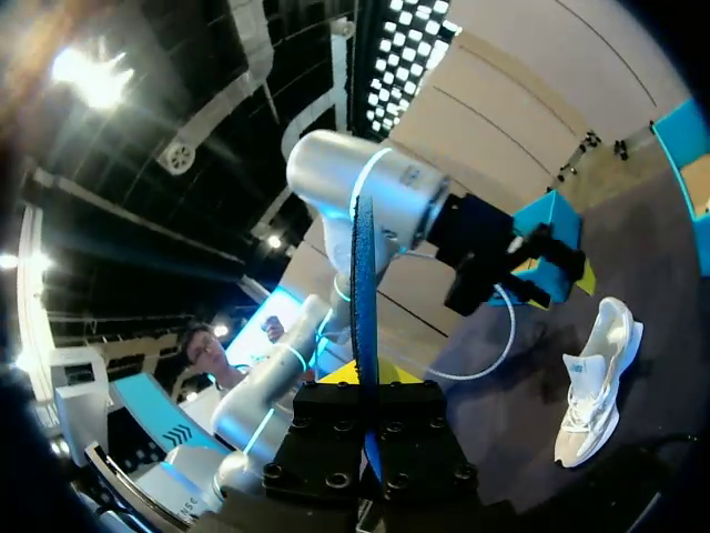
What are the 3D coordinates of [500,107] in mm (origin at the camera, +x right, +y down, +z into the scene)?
(1368, -1749, 1718)

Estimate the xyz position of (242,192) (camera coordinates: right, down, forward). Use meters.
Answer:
(-2.778, -1.733, 4.287)

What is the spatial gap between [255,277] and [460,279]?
6.513 m

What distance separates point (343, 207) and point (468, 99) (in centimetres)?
256.5

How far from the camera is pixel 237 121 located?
3039mm

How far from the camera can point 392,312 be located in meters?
2.032

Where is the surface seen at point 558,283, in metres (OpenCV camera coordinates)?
(0.469, 0.027, 0.447)

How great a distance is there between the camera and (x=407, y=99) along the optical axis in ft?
13.753

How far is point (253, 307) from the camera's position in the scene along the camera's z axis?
571.9 centimetres

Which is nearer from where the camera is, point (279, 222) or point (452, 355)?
point (452, 355)

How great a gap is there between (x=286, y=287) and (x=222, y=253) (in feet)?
12.706

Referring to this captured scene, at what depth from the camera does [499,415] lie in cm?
43.1

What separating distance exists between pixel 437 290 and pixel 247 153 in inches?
170.93

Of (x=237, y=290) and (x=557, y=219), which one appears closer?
(x=557, y=219)

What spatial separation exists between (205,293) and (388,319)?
5.213 metres

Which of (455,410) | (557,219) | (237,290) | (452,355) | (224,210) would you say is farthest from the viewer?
(237,290)

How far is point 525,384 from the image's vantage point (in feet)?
1.390

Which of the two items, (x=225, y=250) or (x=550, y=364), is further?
(x=225, y=250)

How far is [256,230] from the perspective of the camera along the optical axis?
5342 mm

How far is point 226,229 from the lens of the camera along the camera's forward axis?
4496 mm

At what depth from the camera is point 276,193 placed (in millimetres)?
5165

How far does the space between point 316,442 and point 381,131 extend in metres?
5.960

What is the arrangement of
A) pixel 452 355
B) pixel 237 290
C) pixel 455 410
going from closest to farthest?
pixel 455 410 → pixel 452 355 → pixel 237 290
